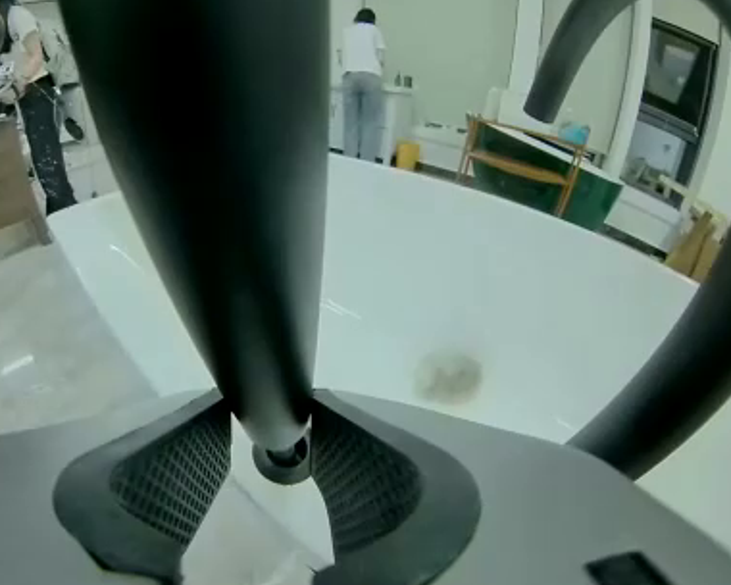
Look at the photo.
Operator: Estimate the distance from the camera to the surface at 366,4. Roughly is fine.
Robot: 2.1 m.
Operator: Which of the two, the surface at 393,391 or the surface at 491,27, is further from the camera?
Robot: The surface at 491,27.
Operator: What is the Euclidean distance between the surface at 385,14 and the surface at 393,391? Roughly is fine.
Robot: 3.2 m.
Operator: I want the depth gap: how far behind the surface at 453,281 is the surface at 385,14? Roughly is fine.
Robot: 1.4 m.
